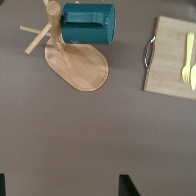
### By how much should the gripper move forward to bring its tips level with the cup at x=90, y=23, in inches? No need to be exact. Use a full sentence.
The along-axis distance from the fingertips to the cup at x=90, y=23 works out to 9 in.

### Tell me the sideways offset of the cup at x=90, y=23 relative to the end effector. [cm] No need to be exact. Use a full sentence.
The lateral offset of the cup at x=90, y=23 from the gripper fingertips is 4 cm to the right.

